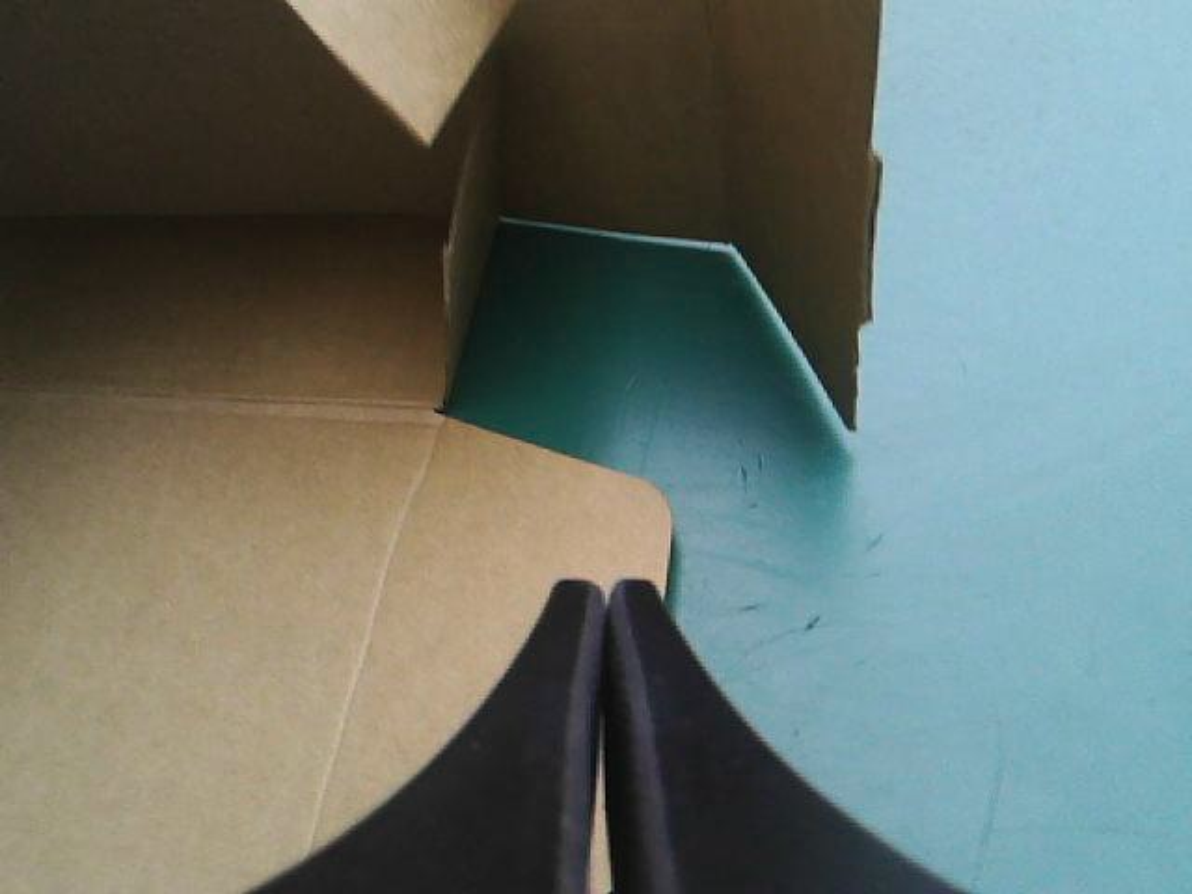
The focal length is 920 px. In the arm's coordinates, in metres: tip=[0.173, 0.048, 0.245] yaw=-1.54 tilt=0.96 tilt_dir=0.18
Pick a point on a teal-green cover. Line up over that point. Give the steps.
Teal-green cover: at (1006, 373)
Spot straight below the gripper: (712, 838)
Offset right in the image ≈ 0.107 m
Offset up in the image ≈ 0.144 m
Image right, in the arm's axes = (cos(yaw), sin(yaw)) = (cos(-1.54), sin(-1.54)) = (0.031, -1.000)
Image up, in the arm's axes = (-sin(yaw), cos(yaw)) = (1.000, 0.031)
Move = offset right * image right + offset up * image up = 0.107 * (0.031, -1.000) + 0.144 * (1.000, 0.031) = (0.147, -0.103) m
New position = tip + move = (0.173, 0.048) + (0.147, -0.103) = (0.320, -0.055) m
Distance to move = sqrt(0.147^2 + (-0.103)^2) = 0.179 m
Lined up before moving (within 0.02 m)? 0.179 >= 0.02, so no
